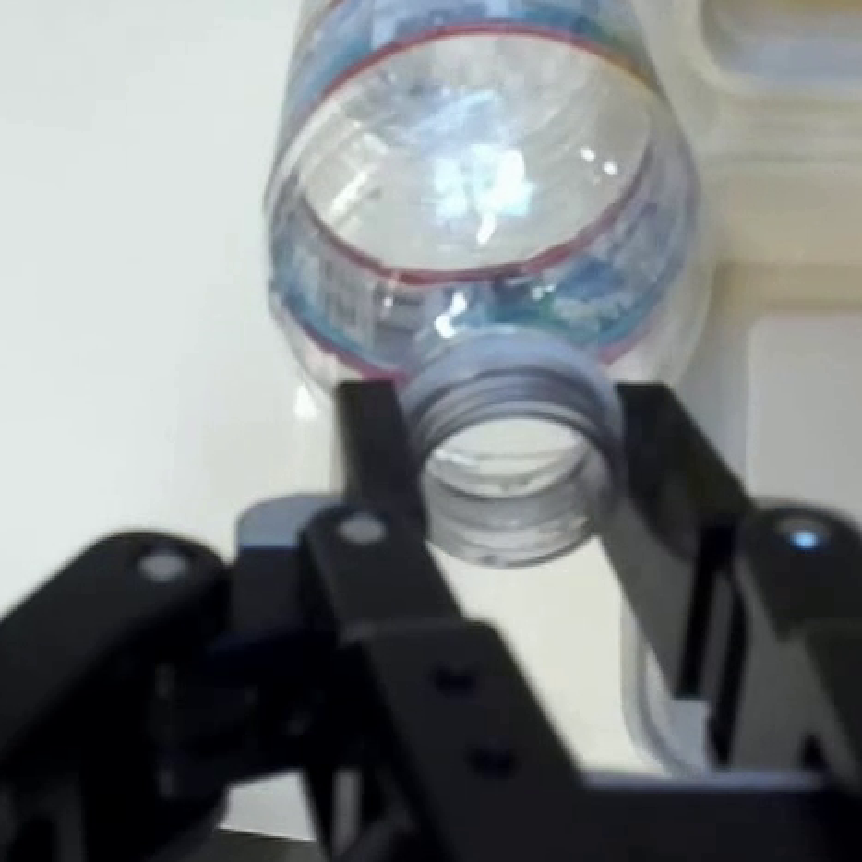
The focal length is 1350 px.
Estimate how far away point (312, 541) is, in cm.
12.5
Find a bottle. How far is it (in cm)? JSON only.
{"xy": [486, 203], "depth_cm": 17.4}
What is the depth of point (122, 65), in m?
0.340
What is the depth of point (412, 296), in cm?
17.5
